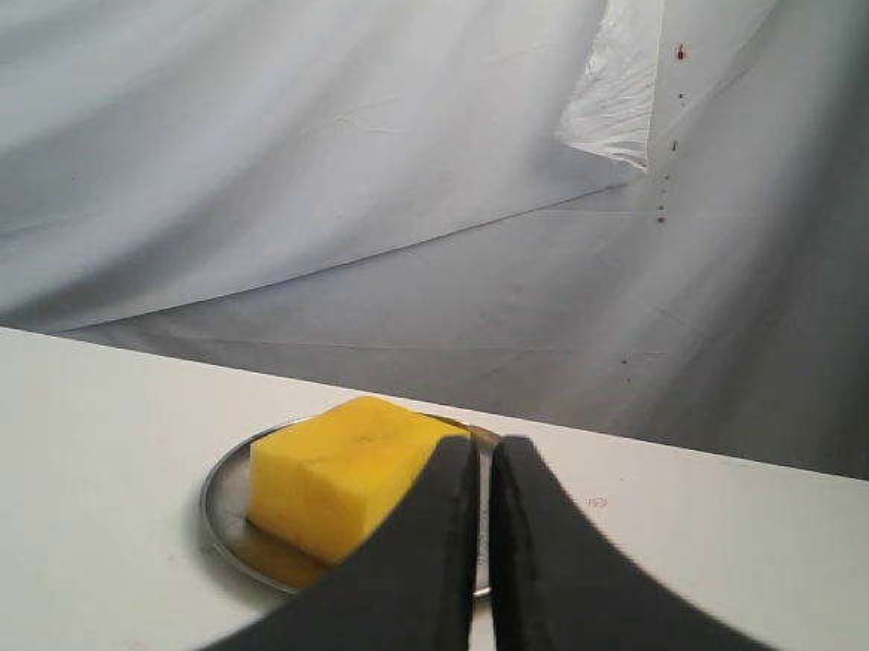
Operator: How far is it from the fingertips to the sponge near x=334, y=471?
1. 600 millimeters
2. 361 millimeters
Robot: 2. 361 millimeters
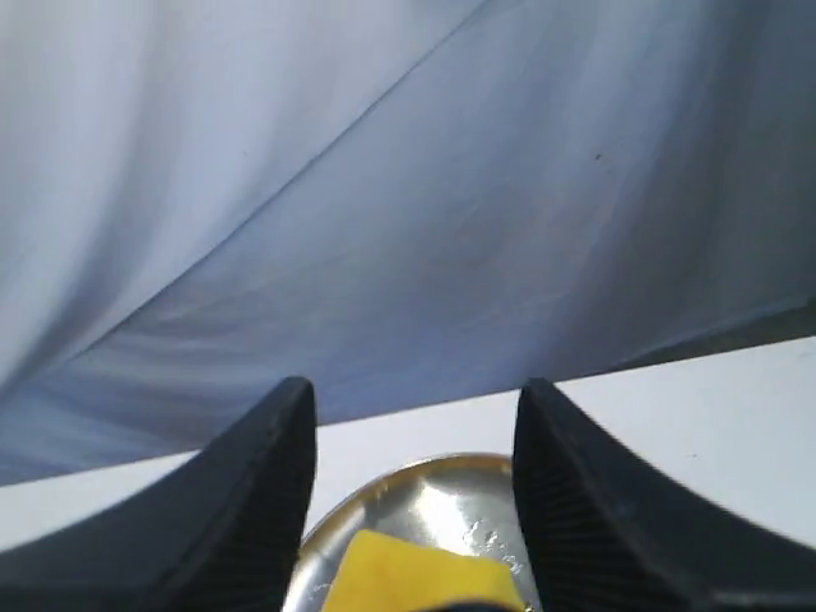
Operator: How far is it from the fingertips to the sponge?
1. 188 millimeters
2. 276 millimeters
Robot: 2. 276 millimeters
